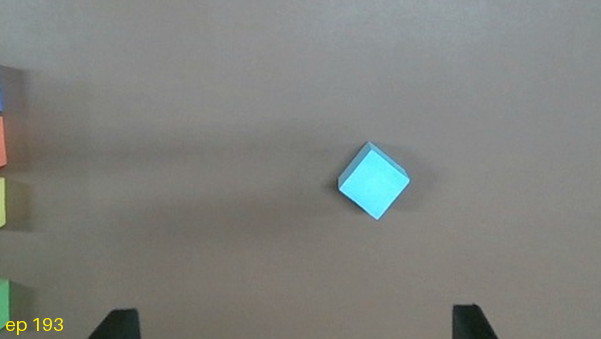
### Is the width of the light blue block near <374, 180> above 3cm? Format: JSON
{"result": true}

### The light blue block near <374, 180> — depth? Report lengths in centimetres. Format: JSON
{"result_cm": 61.0}

